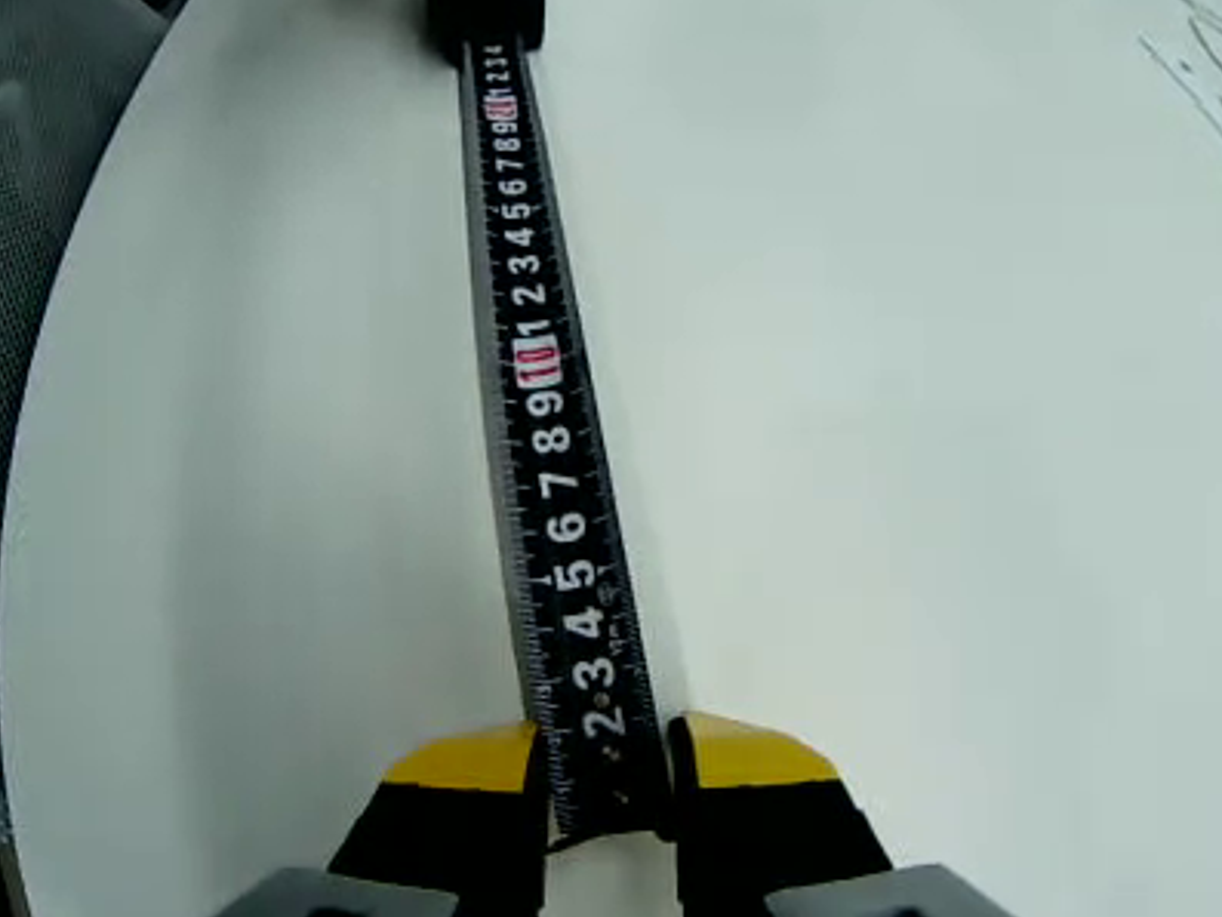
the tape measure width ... 1.0 inches
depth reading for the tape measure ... 5.2 inches
